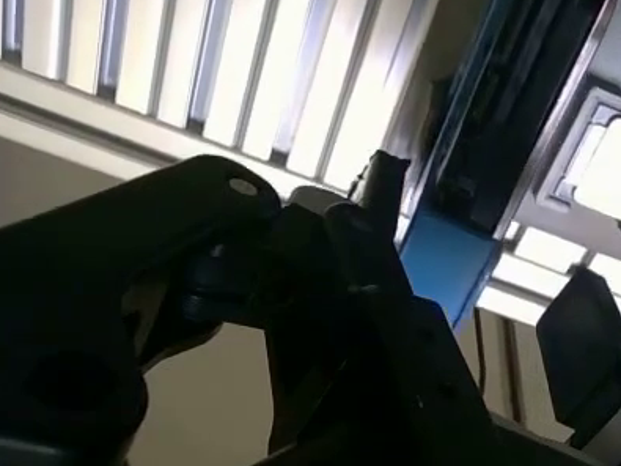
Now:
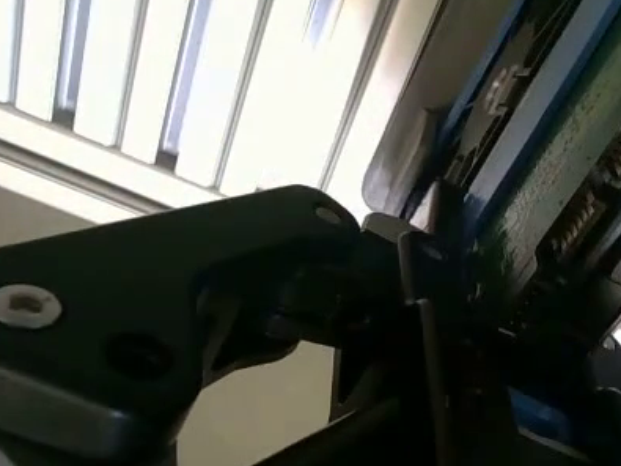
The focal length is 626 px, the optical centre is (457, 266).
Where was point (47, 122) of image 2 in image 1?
[92, 95]
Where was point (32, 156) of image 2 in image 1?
[77, 128]
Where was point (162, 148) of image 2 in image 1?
[190, 116]
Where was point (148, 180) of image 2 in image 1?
[179, 144]
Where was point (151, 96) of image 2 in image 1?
[181, 69]
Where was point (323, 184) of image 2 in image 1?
[331, 141]
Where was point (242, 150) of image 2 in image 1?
[261, 113]
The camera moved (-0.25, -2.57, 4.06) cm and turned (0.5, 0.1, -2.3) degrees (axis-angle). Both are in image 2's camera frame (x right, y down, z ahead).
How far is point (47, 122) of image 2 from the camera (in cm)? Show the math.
Same point in image 1: (92, 95)
Lens distortion: small
Corrected for the turn = (92, 95) rotated by (-0.5, -0.1, 2.3) degrees = (98, 86)
Parallax in x = 98 - 47 = 51 px
Pixels from centre = 98 - 457 = -359 px
Depth = (focal length × move right - pixels from centre × move ahead) / parallax = (626 × (-0.25) - (-359) × 4.06) / 51 = (-156.5 - (-1457.54)) / 51 = 1301.04 / 51 = 25.5 cm
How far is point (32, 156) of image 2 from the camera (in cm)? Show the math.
Same point in image 1: (77, 128)
Lens distortion: too large to triangulate
Estimated depth ≈ 26.8 cm
